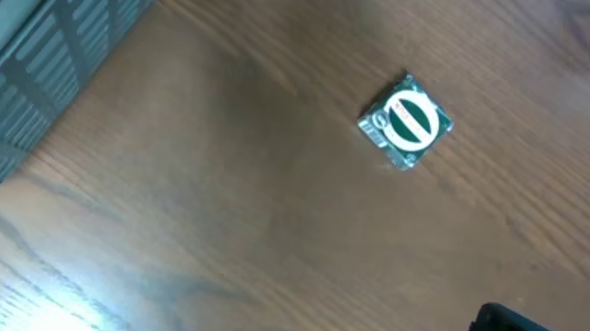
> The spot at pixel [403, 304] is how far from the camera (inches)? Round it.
19 inches
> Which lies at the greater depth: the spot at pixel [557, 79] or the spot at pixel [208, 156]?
The spot at pixel [557, 79]
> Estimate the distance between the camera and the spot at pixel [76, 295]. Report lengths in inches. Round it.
16 inches
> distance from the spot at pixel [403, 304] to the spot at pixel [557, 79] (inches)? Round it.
11 inches
